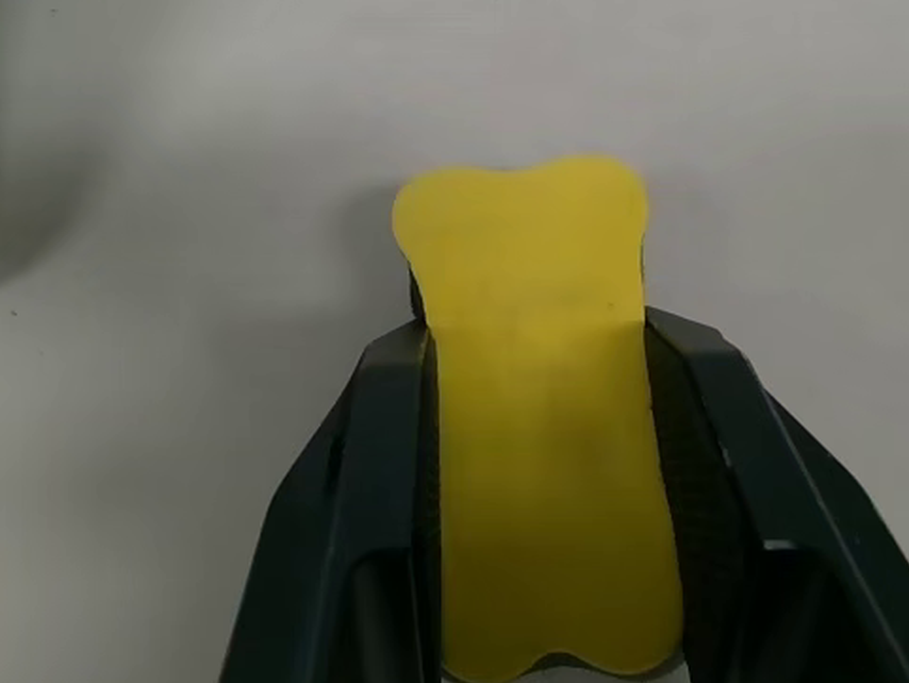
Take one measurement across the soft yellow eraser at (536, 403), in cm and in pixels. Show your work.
True size ≈ 6.1 cm
Opposite edges: (516, 170), (559, 655)
Size in pixels = √((559 - 516)² + (655 - 170)²) = 487 px
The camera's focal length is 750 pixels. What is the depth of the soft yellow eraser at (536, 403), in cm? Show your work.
Distance = focal length · true size / size in pixels = 750 · 6.1 / 487 = 9.4 cm
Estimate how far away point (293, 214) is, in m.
0.143
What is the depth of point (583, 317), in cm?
9.4
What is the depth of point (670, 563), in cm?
7.8
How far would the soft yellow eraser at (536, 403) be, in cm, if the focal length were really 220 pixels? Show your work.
Distance = focal length · true size / size in pixels = 220 · 6.1 / 487 = 2.8 cm
